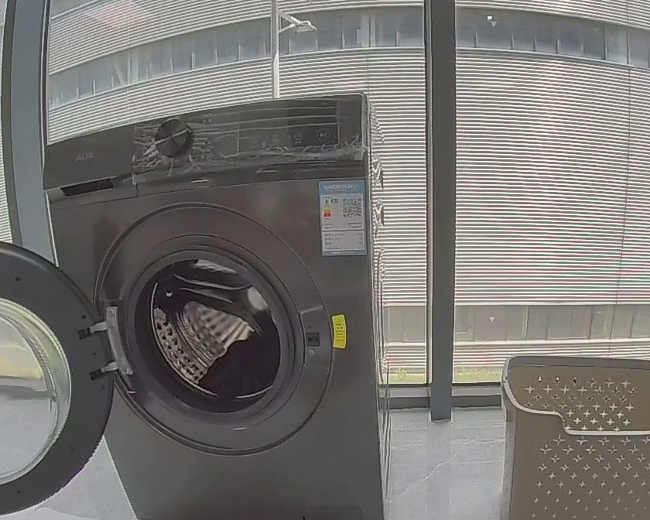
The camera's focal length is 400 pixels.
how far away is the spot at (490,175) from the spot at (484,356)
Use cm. 58.6 cm
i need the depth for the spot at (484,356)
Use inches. 48.5 in
